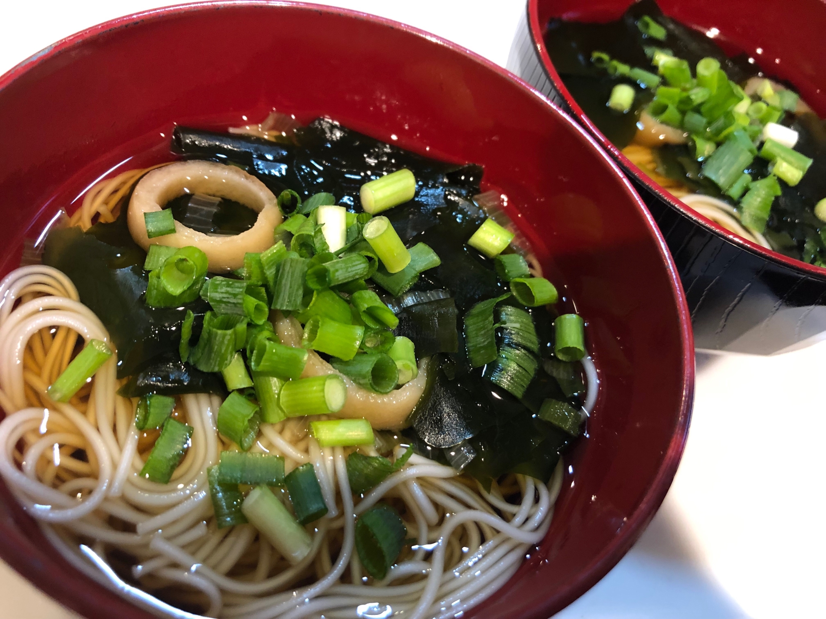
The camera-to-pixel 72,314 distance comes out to 0.13 m.
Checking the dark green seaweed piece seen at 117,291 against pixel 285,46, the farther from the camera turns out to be pixel 285,46.
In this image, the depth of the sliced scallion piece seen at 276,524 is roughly 0.12 m.
